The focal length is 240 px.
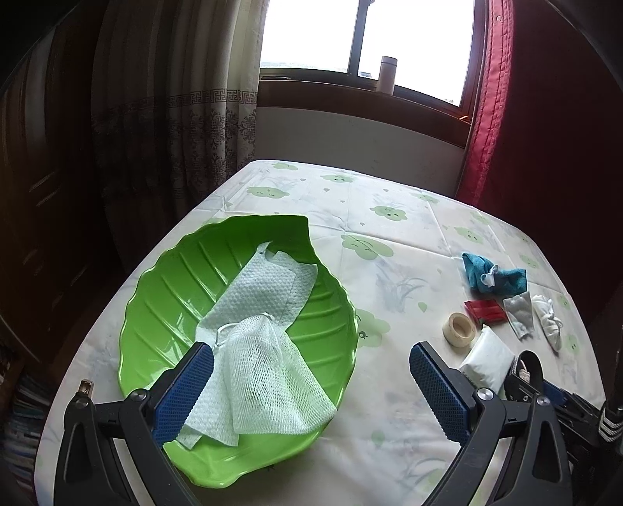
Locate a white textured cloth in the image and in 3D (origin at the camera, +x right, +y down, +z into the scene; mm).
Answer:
(264, 288), at (-42, 12, 210)

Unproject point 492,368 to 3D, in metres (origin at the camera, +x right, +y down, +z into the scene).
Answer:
(0.169, 0.088, 0.166)

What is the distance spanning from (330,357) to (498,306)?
0.25 meters

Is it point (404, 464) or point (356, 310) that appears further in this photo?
point (356, 310)

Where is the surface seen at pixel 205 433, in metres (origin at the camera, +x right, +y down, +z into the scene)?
(-0.064, 0.095, 0.111)

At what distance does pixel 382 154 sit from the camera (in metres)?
0.79

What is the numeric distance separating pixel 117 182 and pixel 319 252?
3.357ft

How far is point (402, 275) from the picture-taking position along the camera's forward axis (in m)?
0.27

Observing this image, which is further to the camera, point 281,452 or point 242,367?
point 242,367

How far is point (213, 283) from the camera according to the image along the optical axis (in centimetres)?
22.1

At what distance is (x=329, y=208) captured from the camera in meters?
0.36

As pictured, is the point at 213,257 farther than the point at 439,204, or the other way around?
the point at 439,204

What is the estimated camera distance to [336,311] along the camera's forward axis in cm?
19.0

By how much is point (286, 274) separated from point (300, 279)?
0.048 feet

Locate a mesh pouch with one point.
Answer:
(268,382)

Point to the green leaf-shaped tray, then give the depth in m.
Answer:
[156,311], 0.166 m

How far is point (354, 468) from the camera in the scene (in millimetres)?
123

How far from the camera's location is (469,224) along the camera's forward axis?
407 mm

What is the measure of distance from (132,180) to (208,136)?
0.41 metres

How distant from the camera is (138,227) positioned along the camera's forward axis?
0.89 meters
